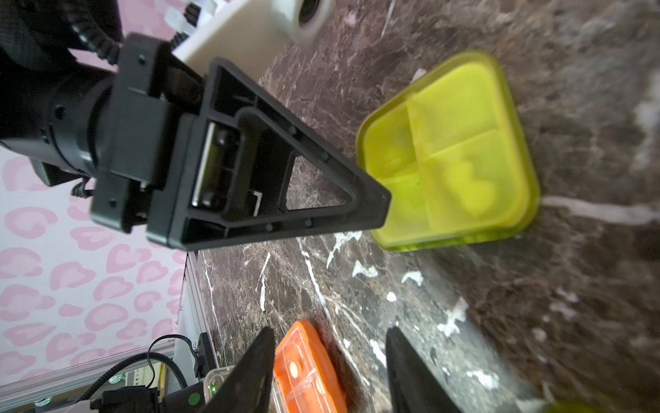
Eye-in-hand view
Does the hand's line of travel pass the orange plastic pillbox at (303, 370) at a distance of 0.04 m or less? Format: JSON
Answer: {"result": false}
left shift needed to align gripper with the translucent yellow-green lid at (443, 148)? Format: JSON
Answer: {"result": false}
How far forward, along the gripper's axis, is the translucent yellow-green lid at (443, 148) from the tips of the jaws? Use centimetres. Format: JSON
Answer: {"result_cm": 3.6}
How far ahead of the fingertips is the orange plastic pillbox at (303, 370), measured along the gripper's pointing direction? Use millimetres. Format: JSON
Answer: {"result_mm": 43}
